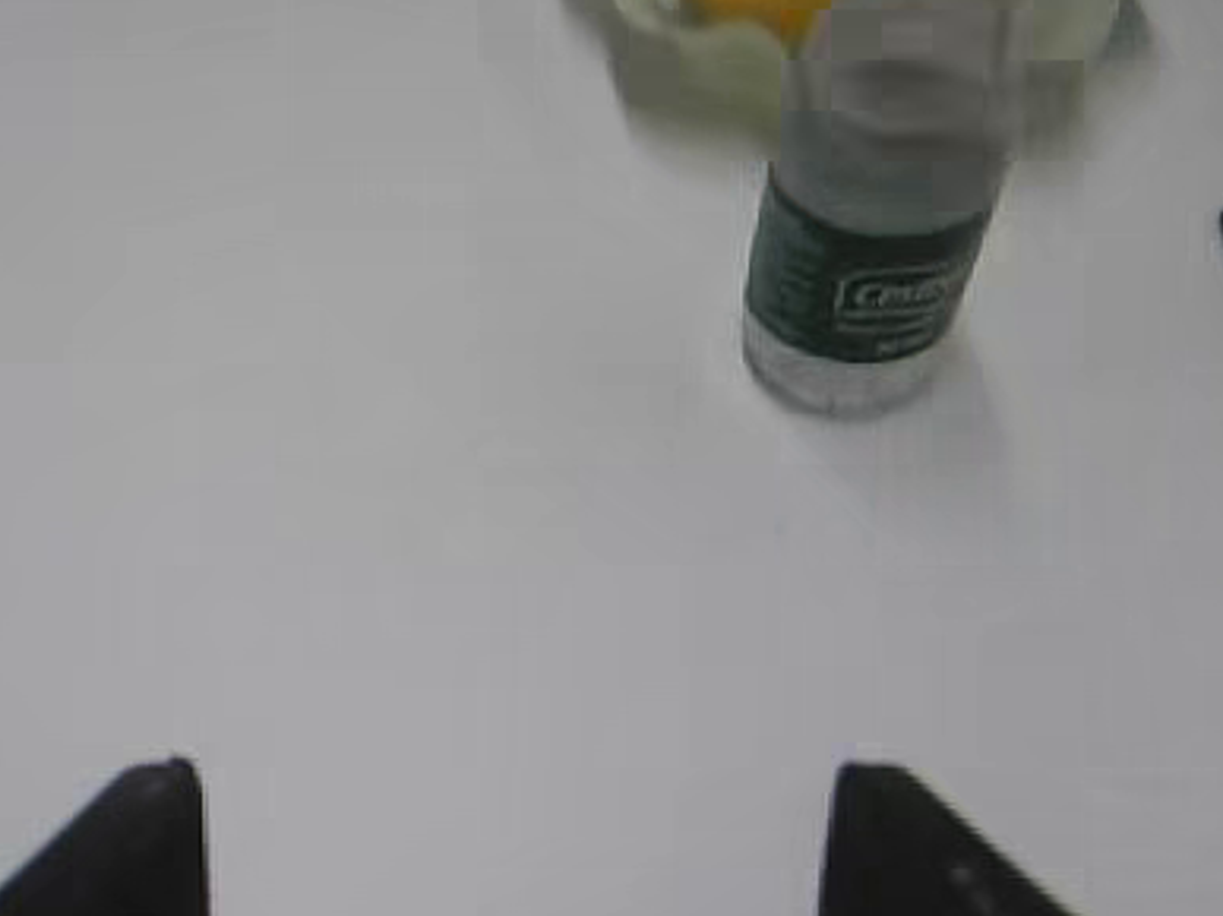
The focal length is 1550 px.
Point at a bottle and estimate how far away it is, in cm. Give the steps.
Pixel: (902, 86)
Edges: (789, 84), (1012, 130)
Size in the image = sqrt((1012 - 789)^2 + (130 - 84)^2) = 228 px
Physical size ≈ 5.6 cm
Depth = focal length * physical size / size in the image = 1550 * 5.6 / 228 = 38.1 cm
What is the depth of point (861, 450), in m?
0.455
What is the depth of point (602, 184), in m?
0.519
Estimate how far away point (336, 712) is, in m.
0.403
